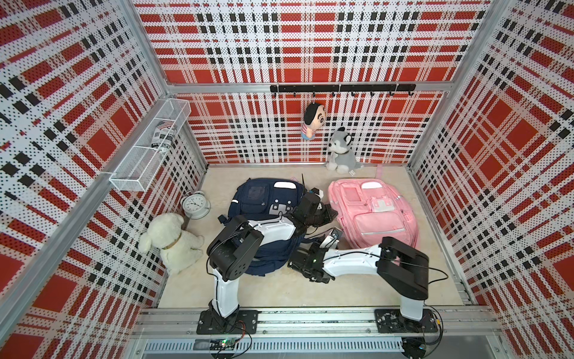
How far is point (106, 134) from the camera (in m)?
0.65
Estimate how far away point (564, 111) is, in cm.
55.4
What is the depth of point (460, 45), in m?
0.82
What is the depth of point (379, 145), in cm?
121.3
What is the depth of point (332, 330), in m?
0.74
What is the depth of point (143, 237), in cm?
76.3
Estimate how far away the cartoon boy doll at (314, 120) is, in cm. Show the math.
True span ≈ 15.1 cm
Endpoints: (312, 138), (315, 103)
Span in the image = √((315 - 312)² + (138 - 103)²) = 35 px
Focal length ≈ 220 px
Depth = focal length × true span / span in the image = 220 × 15.1 / 35 = 94.9 cm
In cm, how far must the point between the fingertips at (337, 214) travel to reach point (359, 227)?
10.3
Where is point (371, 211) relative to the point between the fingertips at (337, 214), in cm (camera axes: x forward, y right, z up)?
6.5, 15.9, 0.5
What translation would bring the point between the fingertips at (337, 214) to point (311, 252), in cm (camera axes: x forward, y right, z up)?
-10.8, -11.3, -12.5
